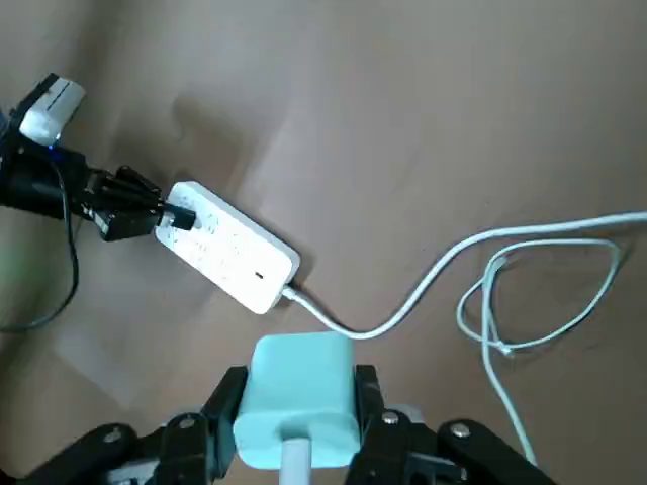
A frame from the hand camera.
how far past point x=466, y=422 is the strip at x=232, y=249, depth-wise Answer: 36.9 centimetres
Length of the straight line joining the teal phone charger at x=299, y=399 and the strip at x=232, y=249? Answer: 36.1 centimetres
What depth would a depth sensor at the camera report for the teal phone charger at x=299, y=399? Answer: 12.7 centimetres
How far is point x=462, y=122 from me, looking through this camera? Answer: 39.3 centimetres
